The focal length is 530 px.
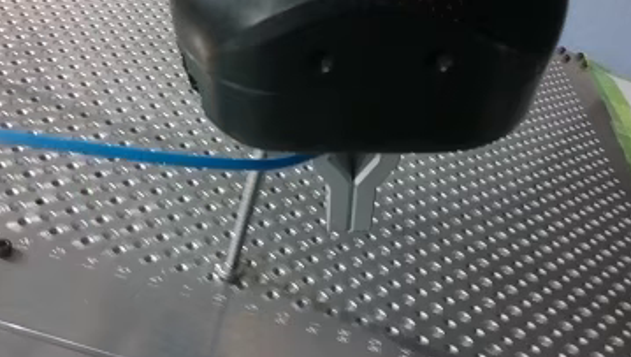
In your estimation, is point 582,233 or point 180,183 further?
point 582,233

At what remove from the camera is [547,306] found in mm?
397

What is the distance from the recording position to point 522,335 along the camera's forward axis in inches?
14.59

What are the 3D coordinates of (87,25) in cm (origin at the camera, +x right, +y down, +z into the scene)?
(-22.4, -15.0, 52.5)

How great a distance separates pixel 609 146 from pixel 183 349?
1.839 feet

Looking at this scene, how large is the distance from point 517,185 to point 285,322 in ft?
0.979

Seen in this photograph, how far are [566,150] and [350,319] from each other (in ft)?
1.276

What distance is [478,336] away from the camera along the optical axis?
1.170ft

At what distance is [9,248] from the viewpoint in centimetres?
30.6

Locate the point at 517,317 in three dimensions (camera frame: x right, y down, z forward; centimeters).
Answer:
(14.3, 9.8, 38.1)

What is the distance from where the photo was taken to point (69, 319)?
28.7cm

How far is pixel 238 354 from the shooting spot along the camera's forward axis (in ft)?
0.979

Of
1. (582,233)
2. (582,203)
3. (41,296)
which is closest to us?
(41,296)

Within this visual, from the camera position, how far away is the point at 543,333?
1.233ft

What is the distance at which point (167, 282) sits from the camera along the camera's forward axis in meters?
0.323

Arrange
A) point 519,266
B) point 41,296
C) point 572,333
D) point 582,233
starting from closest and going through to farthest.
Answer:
1. point 41,296
2. point 572,333
3. point 519,266
4. point 582,233

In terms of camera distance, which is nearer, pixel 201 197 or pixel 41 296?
pixel 41 296

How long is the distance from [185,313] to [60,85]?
24.5 centimetres

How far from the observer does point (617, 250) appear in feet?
1.568

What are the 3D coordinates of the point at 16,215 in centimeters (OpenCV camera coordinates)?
(-18.5, 2.3, 32.9)

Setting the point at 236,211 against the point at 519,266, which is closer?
the point at 236,211

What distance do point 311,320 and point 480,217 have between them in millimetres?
202

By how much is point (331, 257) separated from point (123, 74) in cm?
25.6
